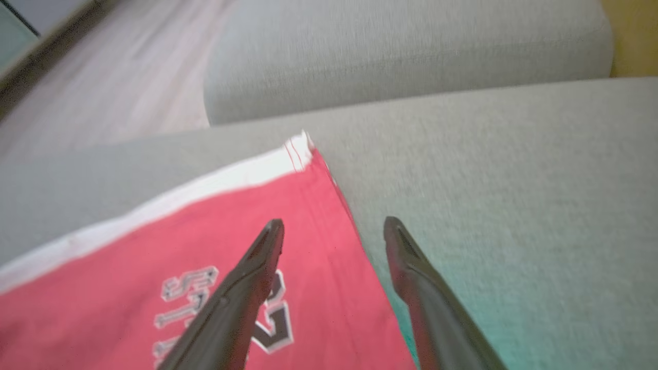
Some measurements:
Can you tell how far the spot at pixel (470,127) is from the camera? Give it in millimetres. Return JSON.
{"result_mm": 170}
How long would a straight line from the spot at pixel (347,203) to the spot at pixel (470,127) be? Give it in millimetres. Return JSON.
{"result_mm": 99}
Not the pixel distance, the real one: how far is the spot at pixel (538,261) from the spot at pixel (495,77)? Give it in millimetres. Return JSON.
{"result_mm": 272}
